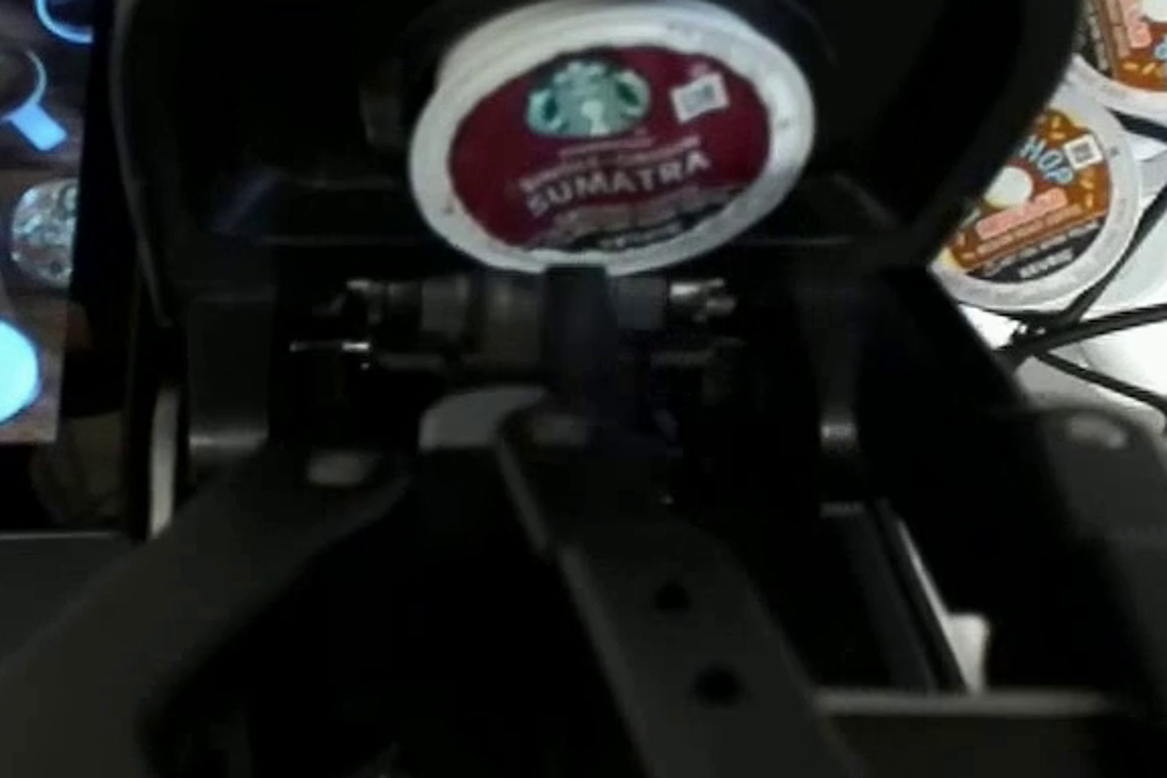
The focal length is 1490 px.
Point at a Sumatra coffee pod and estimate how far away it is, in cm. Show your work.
Pixel: (612, 130)
Edges: (414, 132), (811, 132)
Span in pixels = 811 - 414 = 397 px
Actual span: about 4.9 cm
Distance from the camera = focal length * actual span / span in pixels = 1490 * 4.9 / 397 = 18.4 cm
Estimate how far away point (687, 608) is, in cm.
9.6
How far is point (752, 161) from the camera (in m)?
0.19
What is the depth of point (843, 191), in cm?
22.1
